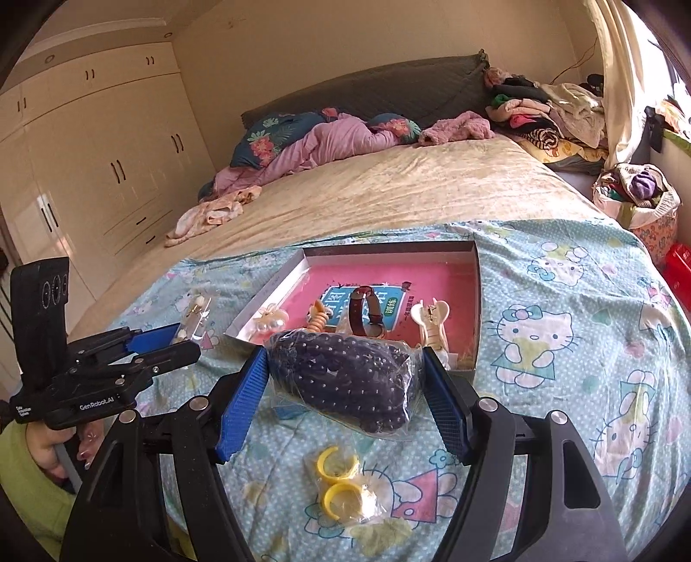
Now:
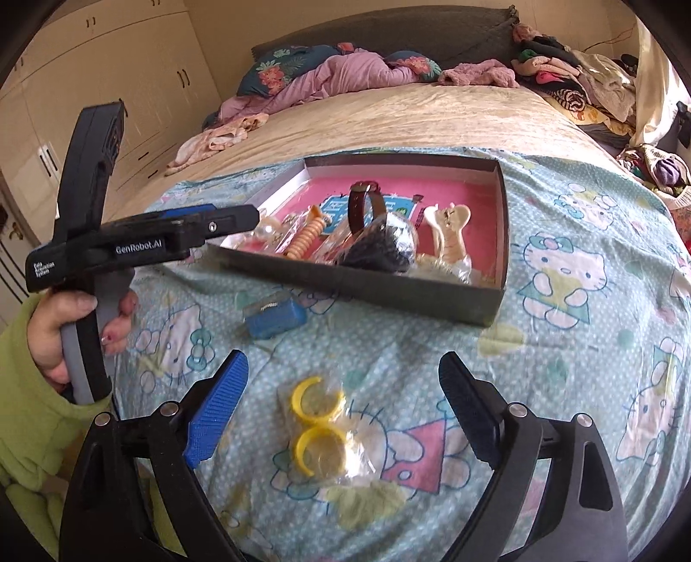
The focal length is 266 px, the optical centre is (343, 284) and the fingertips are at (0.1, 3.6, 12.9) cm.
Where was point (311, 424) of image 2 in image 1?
[334, 482]
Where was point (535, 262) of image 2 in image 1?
[507, 334]
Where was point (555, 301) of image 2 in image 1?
[524, 366]
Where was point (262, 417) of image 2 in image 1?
[293, 480]
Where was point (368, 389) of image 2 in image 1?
[376, 453]
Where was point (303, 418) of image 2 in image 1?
[327, 478]
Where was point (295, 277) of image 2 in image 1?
[307, 368]
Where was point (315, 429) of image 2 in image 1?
[337, 485]
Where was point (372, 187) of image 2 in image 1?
[367, 294]
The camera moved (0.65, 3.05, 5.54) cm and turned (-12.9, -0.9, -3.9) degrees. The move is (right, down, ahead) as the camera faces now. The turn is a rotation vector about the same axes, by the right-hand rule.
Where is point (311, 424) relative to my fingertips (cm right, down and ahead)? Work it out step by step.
In image 1: (334, 482)
Lens distortion: too large to triangulate
Estimated depth ≈ 15.5 cm
Right of the camera ≈ -2.0 cm
Down from the camera ≈ 9.1 cm
Offset = (right, down, depth) − fingertips = (-2.0, 9.1, 15.5) − (0.1, 3.6, 12.9) = (-2.1, 5.5, 2.6) cm
Between the fingers? no
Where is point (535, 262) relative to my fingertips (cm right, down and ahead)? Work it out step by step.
In image 1: (507, 334)
Lens distortion: too large to triangulate
Estimated depth ≈ 19.1 cm
Right of the camera ≈ 17.2 cm
Down from the camera ≈ -1.9 cm
Offset = (right, down, depth) − fingertips = (17.2, -1.9, 19.1) − (0.1, 3.6, 12.9) = (17.1, -5.5, 6.2) cm
Between the fingers? no
